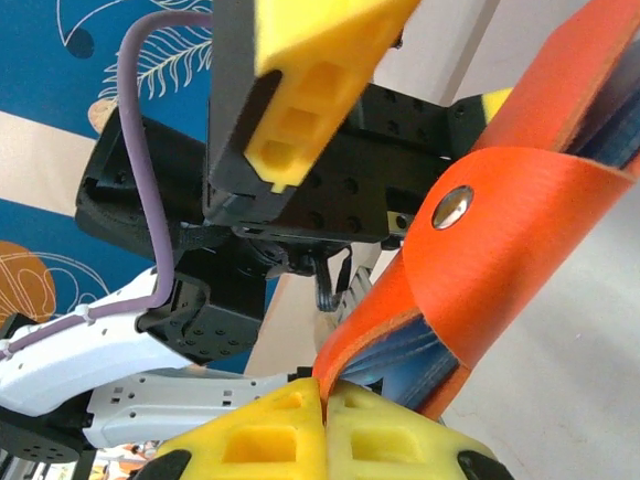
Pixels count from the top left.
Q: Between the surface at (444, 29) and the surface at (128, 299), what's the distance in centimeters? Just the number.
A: 55.3
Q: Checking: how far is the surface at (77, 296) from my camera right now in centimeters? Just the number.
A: 69.0
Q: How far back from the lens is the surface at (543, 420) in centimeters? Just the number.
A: 33.4
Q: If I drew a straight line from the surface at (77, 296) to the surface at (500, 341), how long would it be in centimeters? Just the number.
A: 62.8
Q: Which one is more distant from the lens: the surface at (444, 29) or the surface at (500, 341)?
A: surface at (444, 29)
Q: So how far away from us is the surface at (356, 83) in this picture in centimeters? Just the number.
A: 9.5
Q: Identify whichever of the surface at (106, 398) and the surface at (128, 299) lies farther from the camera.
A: surface at (106, 398)
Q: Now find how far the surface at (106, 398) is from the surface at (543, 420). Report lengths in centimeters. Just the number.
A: 37.9
